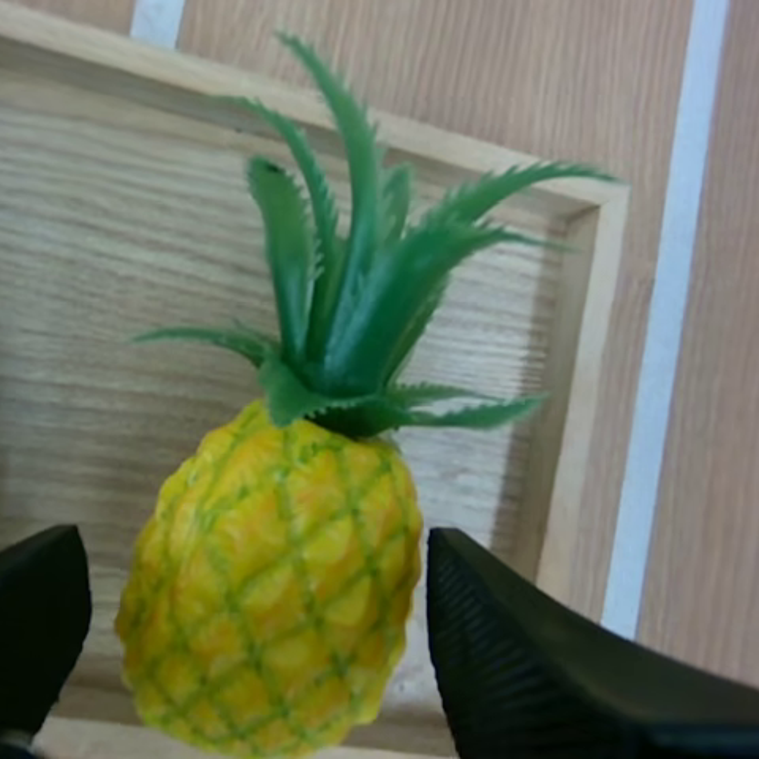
closer one (the pineapple, the shallow wooden tray): pineapple
the green leaf located at [275, 190] maximum length (centimetres): 3
